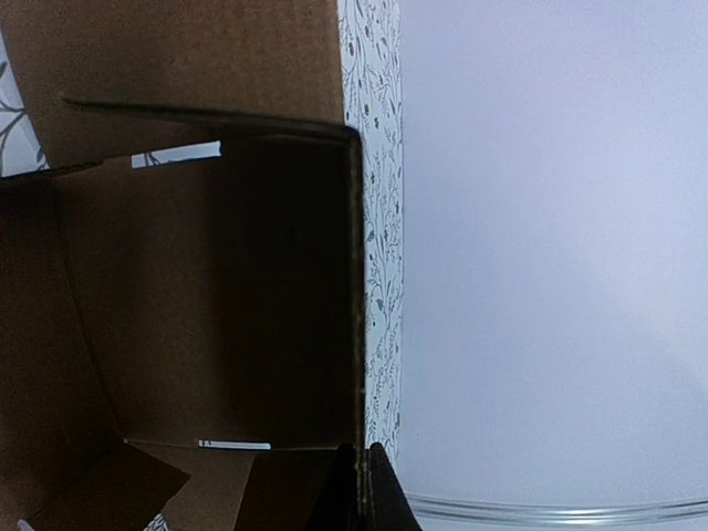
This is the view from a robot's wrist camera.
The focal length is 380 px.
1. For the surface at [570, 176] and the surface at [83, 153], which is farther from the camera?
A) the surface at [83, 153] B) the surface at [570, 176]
B
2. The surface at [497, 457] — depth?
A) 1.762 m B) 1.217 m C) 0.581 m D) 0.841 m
C
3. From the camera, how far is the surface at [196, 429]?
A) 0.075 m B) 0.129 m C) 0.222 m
B
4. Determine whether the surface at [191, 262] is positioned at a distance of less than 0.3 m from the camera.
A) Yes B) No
A
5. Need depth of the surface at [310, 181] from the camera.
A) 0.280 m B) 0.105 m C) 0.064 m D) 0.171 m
B
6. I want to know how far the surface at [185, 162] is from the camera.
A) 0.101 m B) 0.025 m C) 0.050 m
A
